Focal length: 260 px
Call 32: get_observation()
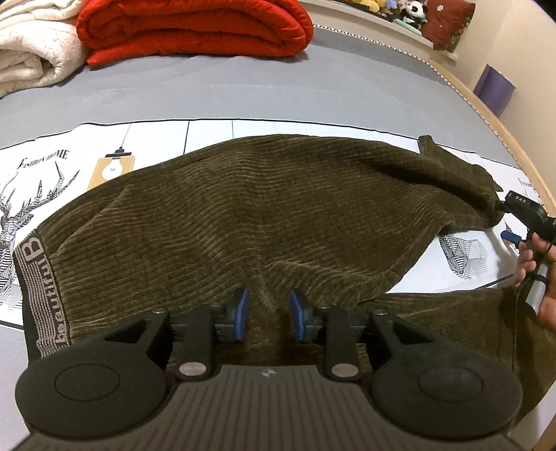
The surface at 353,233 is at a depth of 285 millimeters.
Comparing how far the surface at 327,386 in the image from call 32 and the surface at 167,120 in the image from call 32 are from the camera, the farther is the surface at 167,120 in the image from call 32.
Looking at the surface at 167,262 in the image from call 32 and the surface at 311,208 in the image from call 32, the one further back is the surface at 311,208 in the image from call 32.
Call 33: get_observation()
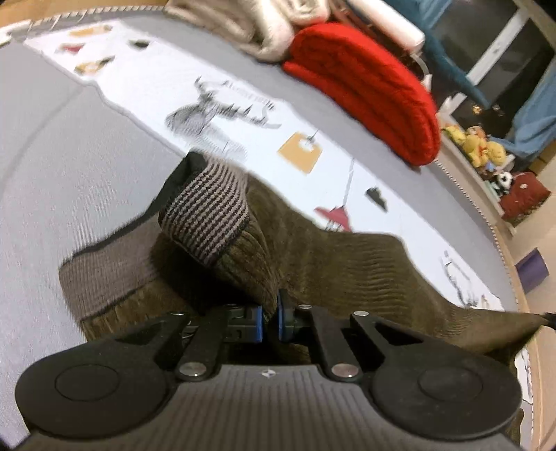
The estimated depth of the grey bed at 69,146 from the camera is 200 millimeters.
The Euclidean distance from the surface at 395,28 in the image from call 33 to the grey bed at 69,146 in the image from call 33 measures 888 millimeters.
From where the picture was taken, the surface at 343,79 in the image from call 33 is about 664 millimeters away.
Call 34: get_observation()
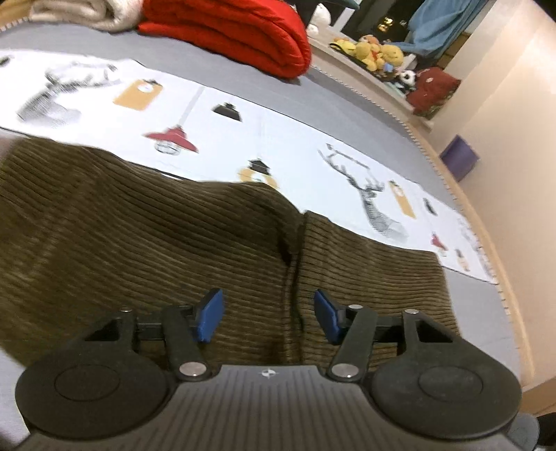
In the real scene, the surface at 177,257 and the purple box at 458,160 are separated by 1569 millimeters, point to point.
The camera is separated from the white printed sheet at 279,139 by 464 millimeters.
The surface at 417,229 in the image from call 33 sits 483 millimeters from the camera.
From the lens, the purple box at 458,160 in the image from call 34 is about 1164 millimeters away.
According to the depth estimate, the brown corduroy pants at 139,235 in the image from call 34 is 200 millimeters from the camera.
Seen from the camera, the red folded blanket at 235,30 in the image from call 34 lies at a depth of 591 millimeters.
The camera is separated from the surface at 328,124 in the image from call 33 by 575 millimeters.
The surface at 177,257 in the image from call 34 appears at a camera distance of 210 millimeters.
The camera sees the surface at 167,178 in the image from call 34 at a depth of 228 millimeters.
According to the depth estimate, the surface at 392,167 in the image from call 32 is 335 millimeters from the camera.
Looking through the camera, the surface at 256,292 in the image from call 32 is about 211 millimeters away.
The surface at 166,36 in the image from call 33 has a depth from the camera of 504 millimeters.
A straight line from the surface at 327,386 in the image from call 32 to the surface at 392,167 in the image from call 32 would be 350 millimeters long.
